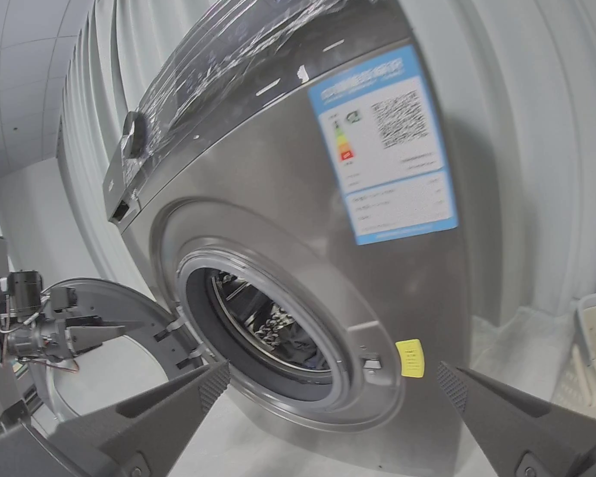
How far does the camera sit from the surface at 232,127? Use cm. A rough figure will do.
Approximately 17 cm.
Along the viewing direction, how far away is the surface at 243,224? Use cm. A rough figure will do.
The surface at 243,224 sits about 22 cm away.
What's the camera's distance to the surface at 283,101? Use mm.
141 mm or so.
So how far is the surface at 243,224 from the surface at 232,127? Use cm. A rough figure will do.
Roughly 9 cm.
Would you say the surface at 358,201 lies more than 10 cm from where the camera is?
yep
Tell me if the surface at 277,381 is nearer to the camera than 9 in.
nope
